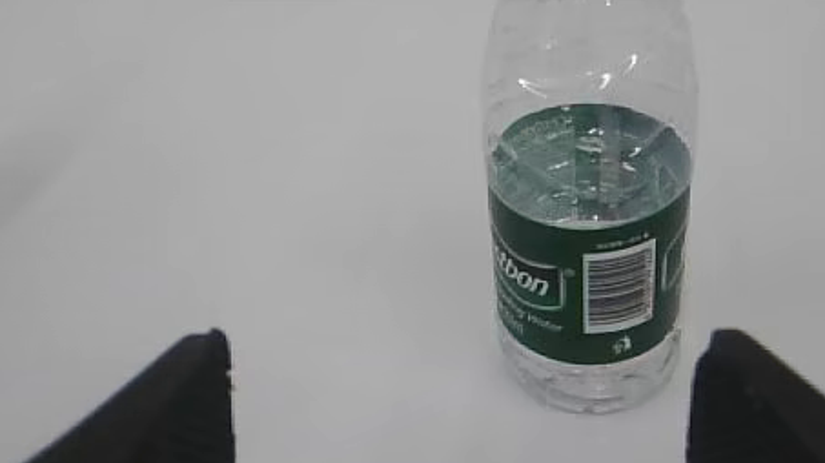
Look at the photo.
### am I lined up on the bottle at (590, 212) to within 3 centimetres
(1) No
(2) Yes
1

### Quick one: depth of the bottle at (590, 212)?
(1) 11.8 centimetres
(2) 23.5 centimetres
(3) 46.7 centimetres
2

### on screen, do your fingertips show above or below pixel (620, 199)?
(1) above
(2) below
2

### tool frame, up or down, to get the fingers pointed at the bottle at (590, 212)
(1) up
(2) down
2

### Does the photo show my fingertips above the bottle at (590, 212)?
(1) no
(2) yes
1

